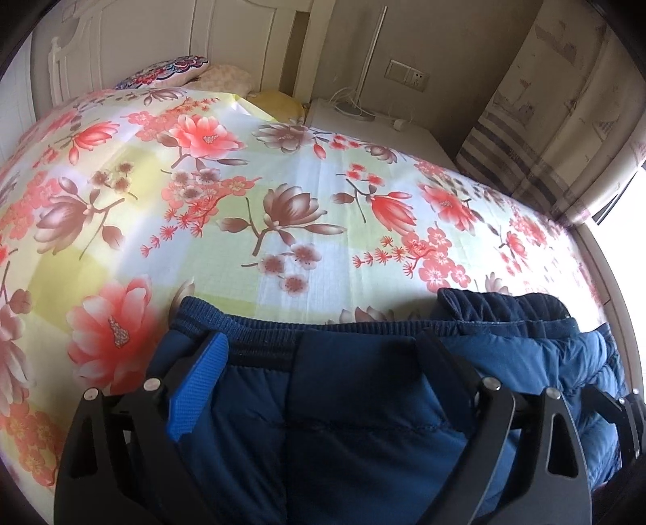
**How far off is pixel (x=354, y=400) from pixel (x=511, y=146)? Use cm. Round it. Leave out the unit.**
93

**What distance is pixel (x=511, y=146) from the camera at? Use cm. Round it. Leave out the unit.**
59

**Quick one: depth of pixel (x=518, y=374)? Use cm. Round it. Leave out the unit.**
11

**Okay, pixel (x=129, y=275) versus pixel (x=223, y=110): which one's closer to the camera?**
pixel (x=129, y=275)

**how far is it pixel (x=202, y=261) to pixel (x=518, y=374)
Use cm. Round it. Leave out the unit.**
22

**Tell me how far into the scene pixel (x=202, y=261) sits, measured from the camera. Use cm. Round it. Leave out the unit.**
15

